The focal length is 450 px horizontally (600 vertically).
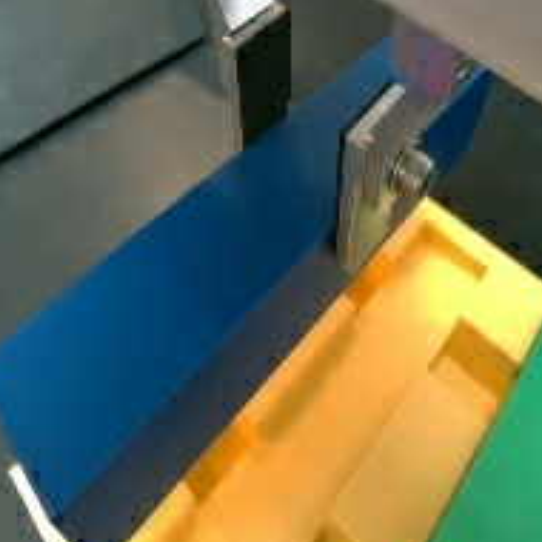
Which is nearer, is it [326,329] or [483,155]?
[326,329]

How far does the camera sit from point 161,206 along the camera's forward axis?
0.334 meters

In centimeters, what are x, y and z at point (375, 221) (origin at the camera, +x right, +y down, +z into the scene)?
(2.9, -1.0, 12.5)

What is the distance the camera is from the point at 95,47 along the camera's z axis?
397 millimetres

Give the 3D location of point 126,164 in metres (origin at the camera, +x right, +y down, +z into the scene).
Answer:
(-0.114, -0.064, 0.359)

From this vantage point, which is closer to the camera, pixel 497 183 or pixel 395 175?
pixel 395 175

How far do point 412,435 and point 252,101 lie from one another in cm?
12.1

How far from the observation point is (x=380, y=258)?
0.785 ft

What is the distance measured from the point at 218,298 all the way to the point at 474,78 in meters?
0.120

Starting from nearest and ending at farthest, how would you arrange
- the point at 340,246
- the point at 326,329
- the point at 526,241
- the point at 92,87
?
the point at 340,246 < the point at 326,329 < the point at 526,241 < the point at 92,87

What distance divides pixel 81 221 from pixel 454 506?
282 millimetres

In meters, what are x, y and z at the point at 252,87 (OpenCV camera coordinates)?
(-0.006, -0.042, 0.138)

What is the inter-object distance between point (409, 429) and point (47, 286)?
0.773 feet

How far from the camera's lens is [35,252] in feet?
1.013

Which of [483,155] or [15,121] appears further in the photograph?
[15,121]

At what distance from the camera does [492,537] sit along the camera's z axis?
0.138 metres

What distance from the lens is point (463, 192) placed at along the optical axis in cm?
32.4

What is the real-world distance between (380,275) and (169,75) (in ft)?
0.919

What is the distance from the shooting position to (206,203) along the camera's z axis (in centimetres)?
13.1

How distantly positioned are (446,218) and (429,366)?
7.4 cm

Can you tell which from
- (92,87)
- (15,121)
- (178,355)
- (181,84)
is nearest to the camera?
(178,355)

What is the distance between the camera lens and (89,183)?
346 mm

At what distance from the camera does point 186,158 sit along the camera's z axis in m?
0.363
